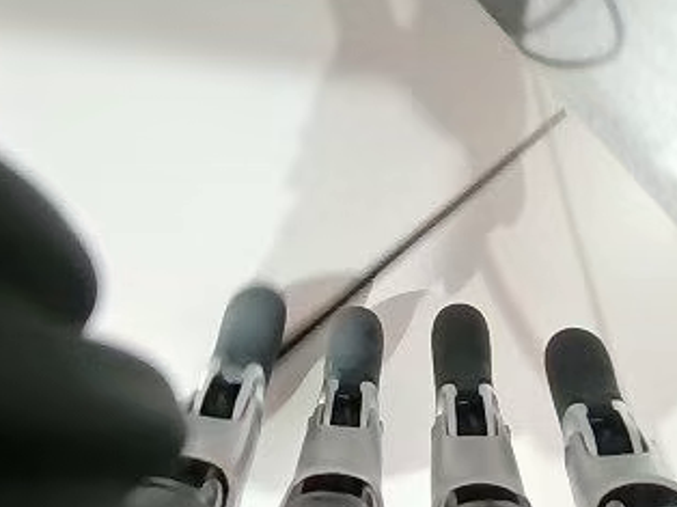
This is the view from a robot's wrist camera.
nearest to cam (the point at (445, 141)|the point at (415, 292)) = point at (415, 292)
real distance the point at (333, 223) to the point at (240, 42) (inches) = 3
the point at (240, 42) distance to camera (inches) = 9
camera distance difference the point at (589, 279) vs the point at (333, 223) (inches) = 4
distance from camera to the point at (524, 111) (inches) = 16
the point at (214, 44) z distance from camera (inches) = 8
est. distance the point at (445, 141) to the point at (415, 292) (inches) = 4
